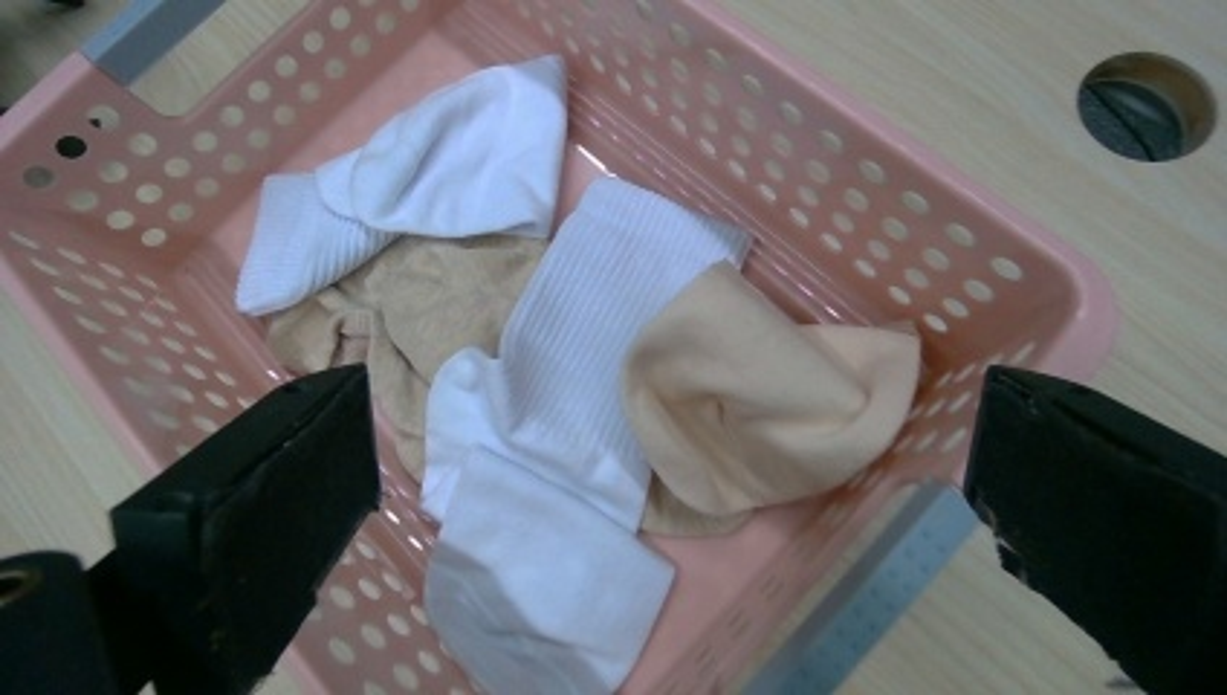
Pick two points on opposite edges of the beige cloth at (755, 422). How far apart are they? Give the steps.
True size ≈ 7.5 cm
Edges: (625, 373), (866, 464)
Size in the image = √((866 − 625)² + (464 − 373)²) = 258 px
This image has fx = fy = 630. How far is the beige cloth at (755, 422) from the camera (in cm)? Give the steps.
Distance = focal length × true size / size in the image = 630 × 7.5 / 258 = 18.3 cm
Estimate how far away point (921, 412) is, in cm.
20.1
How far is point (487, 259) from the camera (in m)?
0.243
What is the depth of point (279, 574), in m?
0.067
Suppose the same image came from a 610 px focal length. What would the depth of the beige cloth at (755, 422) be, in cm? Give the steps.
Distance = focal length × true size / size in the image = 610 × 7.5 / 258 = 17.7 cm
